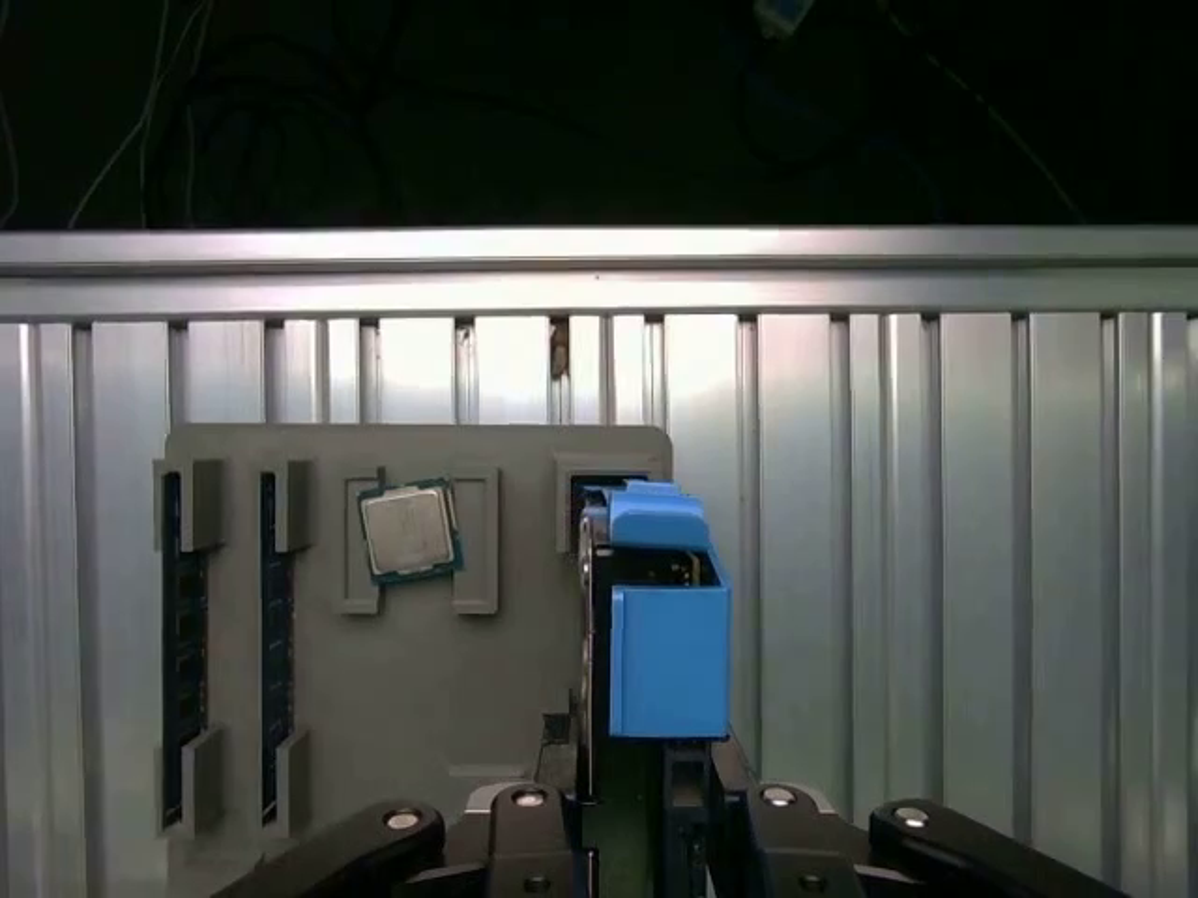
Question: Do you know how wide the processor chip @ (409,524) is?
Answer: Around 3.5 centimeters.

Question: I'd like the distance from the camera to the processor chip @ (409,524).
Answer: Around 29.1 centimeters.

